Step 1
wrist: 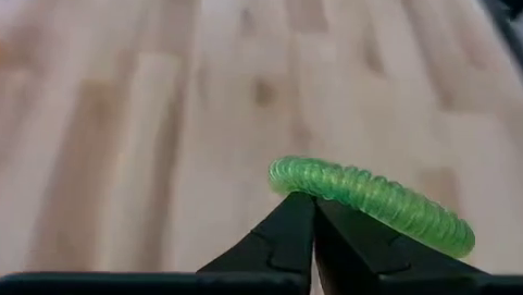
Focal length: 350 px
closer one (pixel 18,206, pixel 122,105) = Pixel 18,206
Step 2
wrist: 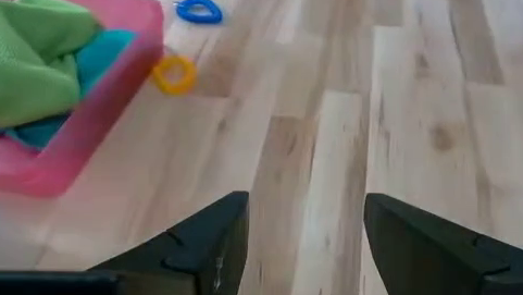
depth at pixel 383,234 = 0.091m
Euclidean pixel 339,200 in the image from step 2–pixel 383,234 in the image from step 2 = 0.200m
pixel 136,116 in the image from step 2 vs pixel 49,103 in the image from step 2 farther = Pixel 136,116 in the image from step 2
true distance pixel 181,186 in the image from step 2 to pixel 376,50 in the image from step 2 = 0.261m
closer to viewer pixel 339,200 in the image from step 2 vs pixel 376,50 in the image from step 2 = Pixel 339,200 in the image from step 2
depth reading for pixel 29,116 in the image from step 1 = 0.285m
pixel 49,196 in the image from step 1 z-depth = 0.251m
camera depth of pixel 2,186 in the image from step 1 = 0.252m
